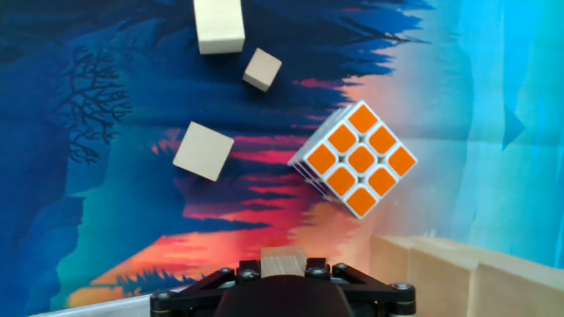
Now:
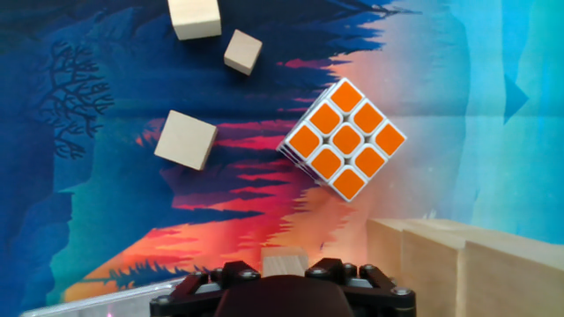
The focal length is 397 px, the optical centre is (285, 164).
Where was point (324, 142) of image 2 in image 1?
[340, 160]
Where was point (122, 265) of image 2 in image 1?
[129, 271]
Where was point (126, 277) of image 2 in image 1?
[133, 284]
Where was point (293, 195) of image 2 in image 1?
[302, 208]
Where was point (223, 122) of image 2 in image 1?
[238, 135]
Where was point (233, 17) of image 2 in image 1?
[252, 35]
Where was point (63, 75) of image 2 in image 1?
[83, 80]
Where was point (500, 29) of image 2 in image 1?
[502, 62]
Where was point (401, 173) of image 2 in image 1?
[405, 192]
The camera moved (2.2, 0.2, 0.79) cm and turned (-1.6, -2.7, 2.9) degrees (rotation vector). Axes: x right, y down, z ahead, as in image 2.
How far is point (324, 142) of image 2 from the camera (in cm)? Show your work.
In image 1: (340, 160)
Lens distortion: small
With the camera's turn undone = (340, 160) rotated by (1.6, 2.7, -2.9) degrees = (359, 146)
Shift in x = 359 − 324 = 35 px
Pixels from centre = 359 − 285 = 74 px
Depth = (focal length × move right − pixels from centre × move ahead) ÷ shift = (397 × 2.2 − 74 × 0.79) ÷ 35 = (873.4 − 58.46) ÷ 35 = 814.94 ÷ 35 = 23.3 cm
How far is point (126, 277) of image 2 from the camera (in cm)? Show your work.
In image 1: (133, 284)
Lens distortion: small
With the camera's turn undone = (133, 284) rotated by (1.6, 2.7, -2.9) degrees = (161, 277)
Shift in x = 161 − 126 = 35 px
Pixels from centre = 161 − 285 = -124 px
Depth = (focal length × move right − pixels from centre × move ahead) ÷ shift = (397 × 2.2 − (-124) × 0.79) ÷ 35 = (873.4 − (-97.96)) ÷ 35 = 971.36 ÷ 35 = 27.8 cm
